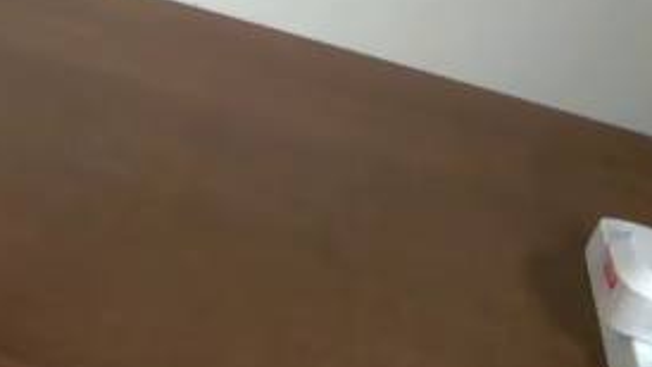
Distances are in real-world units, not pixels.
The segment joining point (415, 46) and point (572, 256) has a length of 23.2cm.
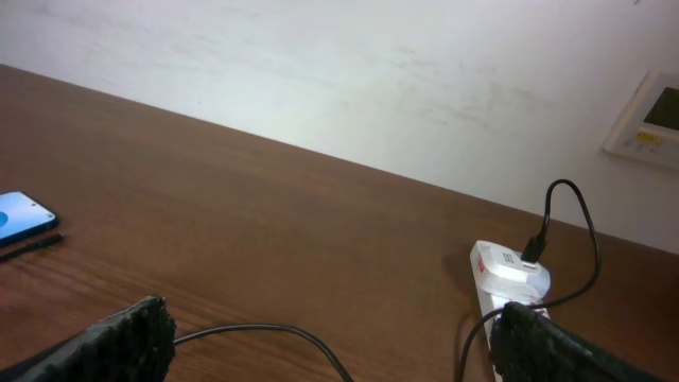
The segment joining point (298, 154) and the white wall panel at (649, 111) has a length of 54.8cm.
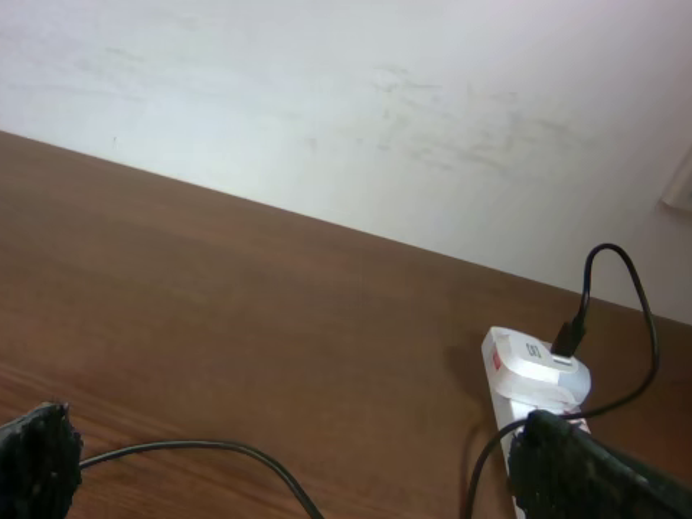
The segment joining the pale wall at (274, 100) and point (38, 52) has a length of 32.2cm.
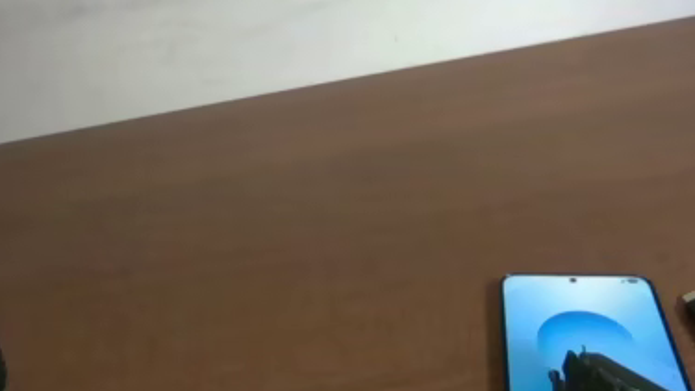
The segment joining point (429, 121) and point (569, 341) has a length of 26.3cm.
